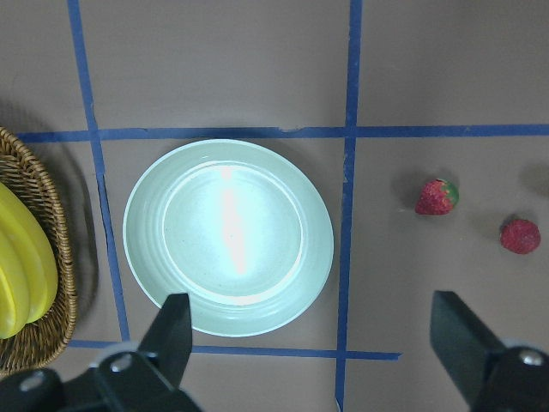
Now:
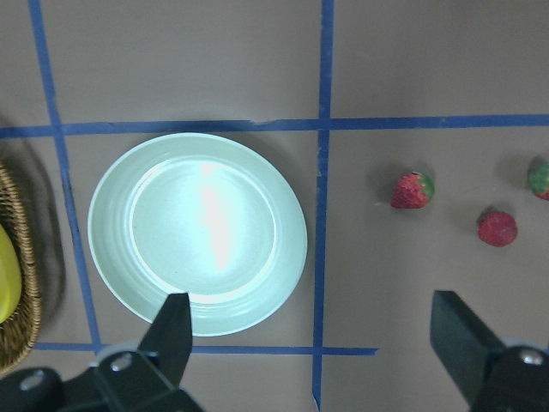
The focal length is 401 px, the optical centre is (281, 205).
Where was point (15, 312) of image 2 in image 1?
[50, 310]
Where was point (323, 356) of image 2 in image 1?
[347, 360]
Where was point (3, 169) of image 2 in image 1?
[44, 172]
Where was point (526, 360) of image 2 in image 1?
on the gripper
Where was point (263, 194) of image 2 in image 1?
[291, 199]
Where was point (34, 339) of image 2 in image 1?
[69, 336]
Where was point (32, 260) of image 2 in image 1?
[69, 259]
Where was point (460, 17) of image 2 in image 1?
[485, 29]
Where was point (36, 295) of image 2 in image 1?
[72, 293]
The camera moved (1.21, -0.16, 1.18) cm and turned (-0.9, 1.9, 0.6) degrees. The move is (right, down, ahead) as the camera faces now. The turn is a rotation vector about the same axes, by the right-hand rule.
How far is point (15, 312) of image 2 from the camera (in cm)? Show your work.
In image 1: (50, 310)
Lens distortion: small
Without the rotation = (50, 310) rotated by (0.9, -1.9, -0.6) degrees = (34, 308)
Parallax in x = 34 - 15 = 19 px
Pixels from centre = 34 - 281 = -247 px
Depth = (focal length · move right - pixels from centre · move ahead) / parallax = (401 · 1.21 - (-247) · 1.18) / 19 = (485.21 - (-291.46)) / 19 = 776.67 / 19 = 40.9 cm
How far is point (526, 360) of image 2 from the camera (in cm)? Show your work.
In image 1: it moves with the camera, so can't triangulate
Depth by eye ≈ 9.8 cm
